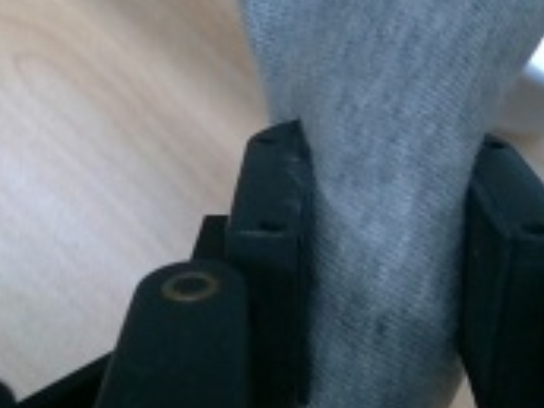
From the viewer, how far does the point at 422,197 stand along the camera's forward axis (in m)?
0.082

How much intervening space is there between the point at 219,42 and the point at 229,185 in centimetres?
4.7

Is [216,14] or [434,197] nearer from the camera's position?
[434,197]

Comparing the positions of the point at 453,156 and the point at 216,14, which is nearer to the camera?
the point at 453,156

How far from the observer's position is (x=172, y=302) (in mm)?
68

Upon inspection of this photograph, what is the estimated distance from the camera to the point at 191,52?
8.80 inches

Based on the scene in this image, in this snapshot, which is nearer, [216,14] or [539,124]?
[539,124]

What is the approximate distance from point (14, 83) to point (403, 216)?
0.604 ft

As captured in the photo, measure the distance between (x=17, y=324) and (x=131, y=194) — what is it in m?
0.055

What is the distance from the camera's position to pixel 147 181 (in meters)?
0.223

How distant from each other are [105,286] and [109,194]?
1.14 inches

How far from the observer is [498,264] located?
0.075 m

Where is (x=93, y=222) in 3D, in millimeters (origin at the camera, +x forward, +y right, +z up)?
(225, -57, -6)

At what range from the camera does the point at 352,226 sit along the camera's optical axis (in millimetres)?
83

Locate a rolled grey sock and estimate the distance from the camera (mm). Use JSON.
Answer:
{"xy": [396, 77], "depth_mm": 80}

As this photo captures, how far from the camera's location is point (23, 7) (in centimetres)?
23.2

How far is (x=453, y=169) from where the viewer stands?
0.274 feet

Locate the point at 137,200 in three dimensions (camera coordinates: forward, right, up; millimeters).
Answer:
(223, -42, 1)
